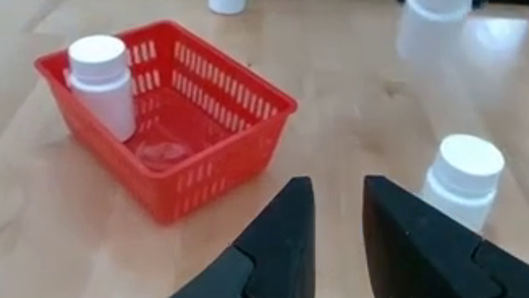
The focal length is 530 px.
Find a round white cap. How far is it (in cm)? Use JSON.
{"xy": [99, 49], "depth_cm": 34.8}
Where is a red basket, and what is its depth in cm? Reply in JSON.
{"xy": [214, 112], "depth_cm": 40.4}
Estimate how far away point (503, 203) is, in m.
0.37
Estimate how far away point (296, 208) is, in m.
0.09
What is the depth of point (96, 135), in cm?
33.0
